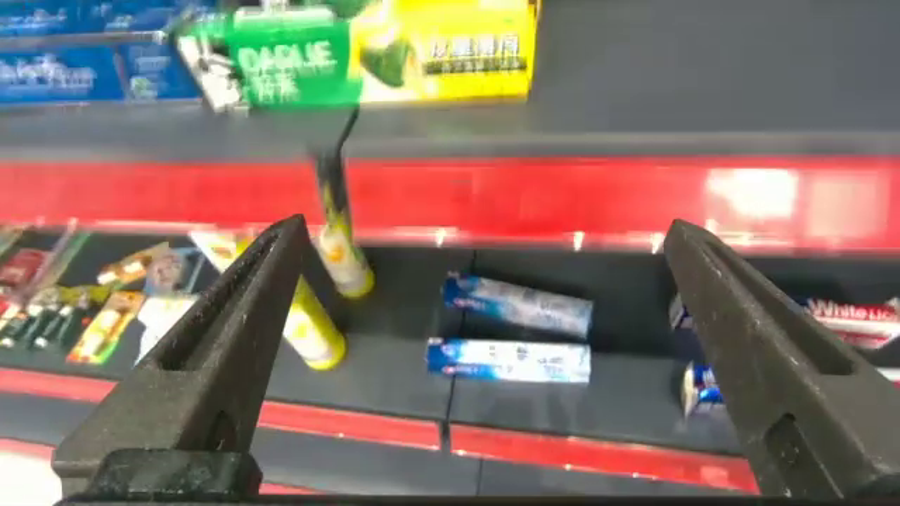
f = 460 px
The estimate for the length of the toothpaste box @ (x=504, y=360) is 21.0 centimeters.
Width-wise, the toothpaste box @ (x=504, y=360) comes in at 5.2 centimeters.
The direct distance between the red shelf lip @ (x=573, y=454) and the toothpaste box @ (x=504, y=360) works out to 14.1 centimeters.
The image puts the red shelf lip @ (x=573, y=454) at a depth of 56.5 centimeters.
